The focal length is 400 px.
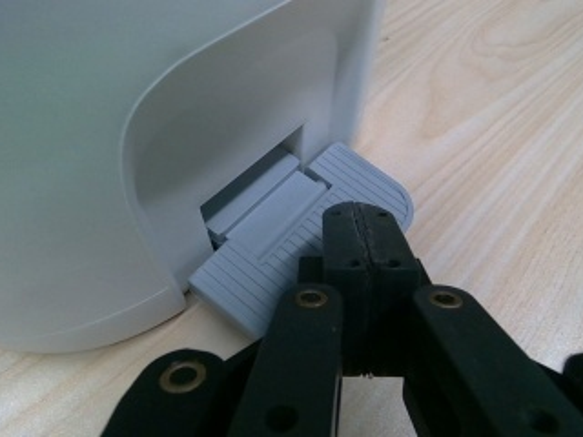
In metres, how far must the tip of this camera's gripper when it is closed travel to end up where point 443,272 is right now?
0.034

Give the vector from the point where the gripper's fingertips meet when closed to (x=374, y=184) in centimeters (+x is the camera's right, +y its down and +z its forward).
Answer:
(0.9, -1.9, 1.5)

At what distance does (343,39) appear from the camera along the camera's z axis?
0.317 ft

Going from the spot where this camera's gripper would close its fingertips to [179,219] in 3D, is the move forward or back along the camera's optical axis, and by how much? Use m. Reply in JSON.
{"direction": "back", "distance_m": 0.018}

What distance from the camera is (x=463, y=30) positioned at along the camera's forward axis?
21.5 cm

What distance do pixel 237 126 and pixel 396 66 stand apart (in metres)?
0.136

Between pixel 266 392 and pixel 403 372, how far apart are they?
3.7 cm

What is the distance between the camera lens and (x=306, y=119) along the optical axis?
115 millimetres

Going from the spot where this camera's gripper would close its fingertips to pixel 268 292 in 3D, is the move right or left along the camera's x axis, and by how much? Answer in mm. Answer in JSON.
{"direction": "left", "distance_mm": 24}

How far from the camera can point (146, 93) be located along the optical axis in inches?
2.33

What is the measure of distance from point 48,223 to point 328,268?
48mm

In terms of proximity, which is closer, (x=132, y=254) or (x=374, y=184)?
(x=132, y=254)

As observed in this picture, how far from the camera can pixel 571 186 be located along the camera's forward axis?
144 mm

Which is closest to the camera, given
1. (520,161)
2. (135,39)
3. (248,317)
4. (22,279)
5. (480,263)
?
(135,39)

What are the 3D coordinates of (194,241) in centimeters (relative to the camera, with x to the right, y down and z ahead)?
(-2.5, 0.6, 10.6)

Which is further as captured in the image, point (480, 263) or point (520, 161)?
point (520, 161)

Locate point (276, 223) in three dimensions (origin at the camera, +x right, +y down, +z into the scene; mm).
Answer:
(-4, 1, 119)

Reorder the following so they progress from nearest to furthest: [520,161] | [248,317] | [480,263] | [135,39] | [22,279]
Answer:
[135,39] → [22,279] → [248,317] → [480,263] → [520,161]

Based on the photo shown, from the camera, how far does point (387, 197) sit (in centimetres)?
12.5

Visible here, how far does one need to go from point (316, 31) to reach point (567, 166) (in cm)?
12.7

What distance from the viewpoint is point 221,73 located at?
69 millimetres

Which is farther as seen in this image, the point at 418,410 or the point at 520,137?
the point at 520,137

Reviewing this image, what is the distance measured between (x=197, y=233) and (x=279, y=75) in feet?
0.149

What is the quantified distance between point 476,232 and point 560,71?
0.401 feet

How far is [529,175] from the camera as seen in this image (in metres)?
0.148

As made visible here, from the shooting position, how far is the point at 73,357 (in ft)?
0.365

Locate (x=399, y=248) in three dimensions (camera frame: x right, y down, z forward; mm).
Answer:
(23, 6, 81)
